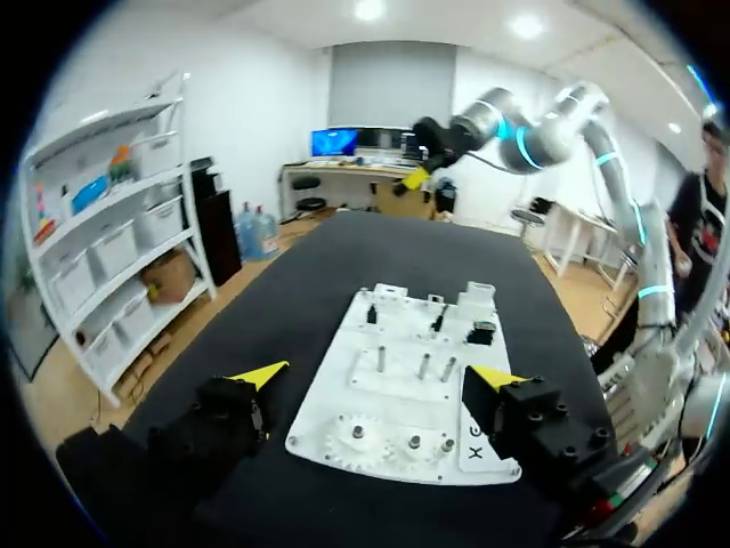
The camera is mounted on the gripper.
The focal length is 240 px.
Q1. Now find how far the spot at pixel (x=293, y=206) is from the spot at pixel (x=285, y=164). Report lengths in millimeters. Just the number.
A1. 537

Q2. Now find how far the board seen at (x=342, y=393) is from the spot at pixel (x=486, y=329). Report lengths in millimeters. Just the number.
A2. 204

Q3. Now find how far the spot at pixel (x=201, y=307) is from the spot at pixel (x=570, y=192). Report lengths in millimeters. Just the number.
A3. 3593

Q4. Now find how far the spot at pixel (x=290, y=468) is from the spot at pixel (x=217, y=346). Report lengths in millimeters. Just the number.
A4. 219

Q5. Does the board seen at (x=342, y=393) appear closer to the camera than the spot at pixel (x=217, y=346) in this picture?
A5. yes

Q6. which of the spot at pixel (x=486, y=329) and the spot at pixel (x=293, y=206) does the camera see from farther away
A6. spot at pixel (x=293, y=206)

